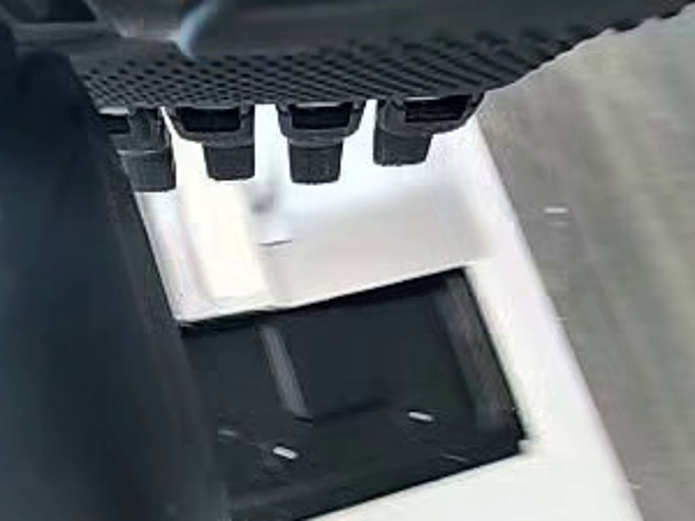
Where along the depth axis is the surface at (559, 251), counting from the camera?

103.5 centimetres, roughly.

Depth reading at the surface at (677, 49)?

Somewhere near 87.3 centimetres.

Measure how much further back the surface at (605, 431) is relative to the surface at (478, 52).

The gap is 88.6 centimetres.

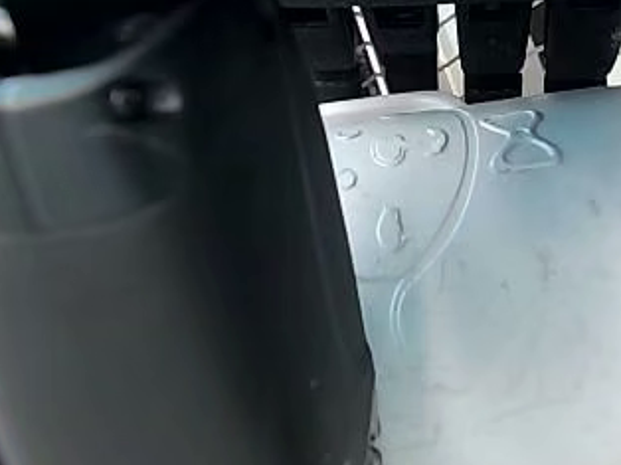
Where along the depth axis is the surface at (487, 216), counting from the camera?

9.0 centimetres, roughly.

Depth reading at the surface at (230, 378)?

Somewhere near 5.3 centimetres.

